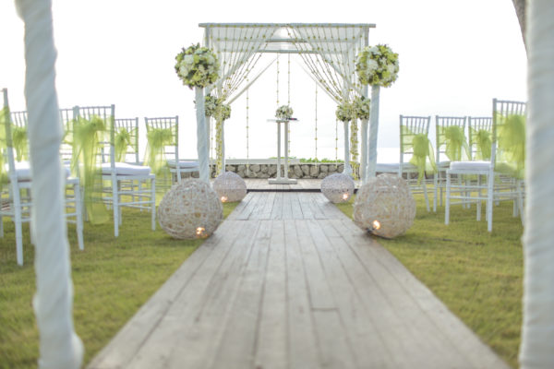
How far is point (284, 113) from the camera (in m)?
8.859
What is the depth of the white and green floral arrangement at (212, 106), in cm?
857.0
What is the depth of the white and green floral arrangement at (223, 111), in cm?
909.4
